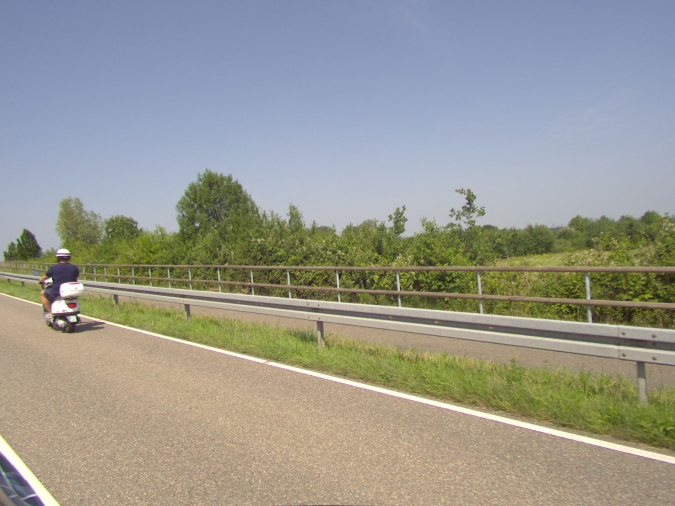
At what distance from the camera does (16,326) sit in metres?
9.32

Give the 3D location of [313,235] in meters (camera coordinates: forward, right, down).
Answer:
(15.72, -0.90, -0.64)

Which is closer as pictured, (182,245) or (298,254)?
(298,254)

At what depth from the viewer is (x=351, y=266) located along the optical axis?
39.6 ft

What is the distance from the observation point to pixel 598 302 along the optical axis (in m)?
7.26

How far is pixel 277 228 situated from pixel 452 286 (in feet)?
29.7

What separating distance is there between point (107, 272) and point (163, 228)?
18.8 ft

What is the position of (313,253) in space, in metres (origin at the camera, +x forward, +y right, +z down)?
(13.37, -0.78, 0.00)

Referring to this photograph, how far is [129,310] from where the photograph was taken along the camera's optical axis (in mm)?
10871

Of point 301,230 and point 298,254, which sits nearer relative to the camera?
point 298,254

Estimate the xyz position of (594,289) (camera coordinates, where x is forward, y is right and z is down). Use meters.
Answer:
(8.14, 4.89, 0.67)

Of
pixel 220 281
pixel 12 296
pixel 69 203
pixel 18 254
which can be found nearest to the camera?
pixel 220 281

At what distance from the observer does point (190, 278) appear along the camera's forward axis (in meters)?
18.2

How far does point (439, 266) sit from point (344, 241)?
337 cm

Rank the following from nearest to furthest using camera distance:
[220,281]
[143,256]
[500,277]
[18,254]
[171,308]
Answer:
1. [500,277]
2. [171,308]
3. [220,281]
4. [143,256]
5. [18,254]

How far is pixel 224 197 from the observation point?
866 inches

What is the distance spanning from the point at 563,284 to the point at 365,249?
20.4ft

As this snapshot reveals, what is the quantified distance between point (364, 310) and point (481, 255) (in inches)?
143

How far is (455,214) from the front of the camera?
40.9 feet

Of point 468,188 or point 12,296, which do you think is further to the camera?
point 12,296

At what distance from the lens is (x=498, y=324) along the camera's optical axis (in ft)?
27.1

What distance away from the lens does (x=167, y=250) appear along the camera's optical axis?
64.6ft

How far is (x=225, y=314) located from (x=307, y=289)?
7.90 feet
